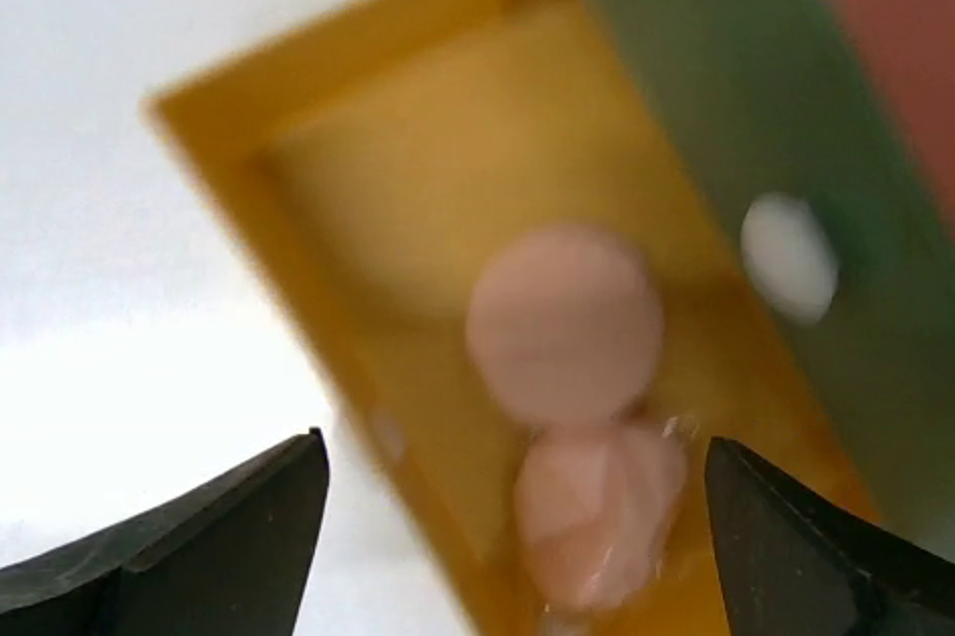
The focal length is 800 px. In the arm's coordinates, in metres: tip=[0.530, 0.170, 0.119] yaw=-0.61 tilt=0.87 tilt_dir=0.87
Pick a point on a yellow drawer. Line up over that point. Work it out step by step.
Yellow drawer: at (384, 160)
Spot straight below the gripper: (491, 416)
Gap right in the picture ≈ -0.032 m
Gap up in the picture ≈ 0.077 m
Picture right, in the arm's axes = (cos(yaw), sin(yaw)) = (cos(-0.61), sin(-0.61)) = (0.820, -0.573)
Picture up, in the arm's axes = (-sin(yaw), cos(yaw)) = (0.573, 0.820)
Move = gap right · picture right + gap up · picture up = -0.032 · (0.820, -0.573) + 0.077 · (0.573, 0.820) = (0.018, 0.081) m
Goal = tip + move = (0.530, 0.170) + (0.018, 0.081) = (0.548, 0.251) m
Distance to move = √(0.018² + 0.081²) = 0.083 m
Lined up to begin with (within 0.02 m)? 0.083 ≥ 0.02, so no
